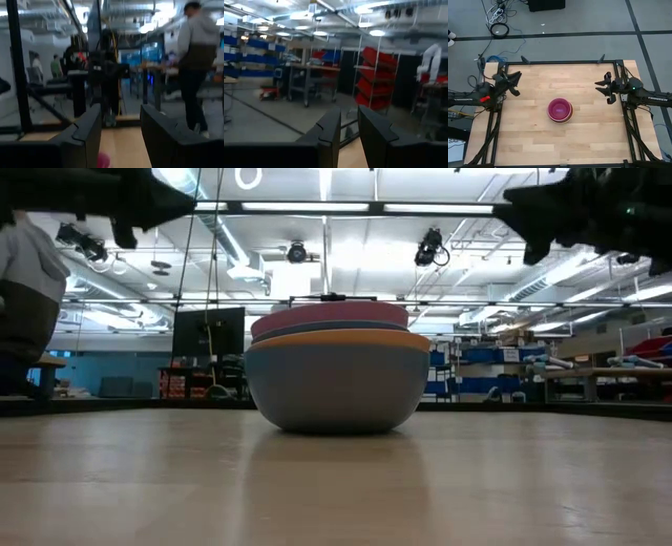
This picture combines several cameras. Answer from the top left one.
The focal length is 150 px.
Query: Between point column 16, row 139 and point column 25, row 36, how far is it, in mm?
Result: About 4412 mm apart.
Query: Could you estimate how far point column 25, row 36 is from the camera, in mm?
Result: Its depth is about 4207 mm.
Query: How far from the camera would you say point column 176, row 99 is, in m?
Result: 2.73 m or so.
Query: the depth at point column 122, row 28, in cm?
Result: About 479 cm.
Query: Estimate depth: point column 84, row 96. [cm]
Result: Its depth is about 106 cm.
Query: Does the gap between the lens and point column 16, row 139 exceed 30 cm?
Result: Yes.
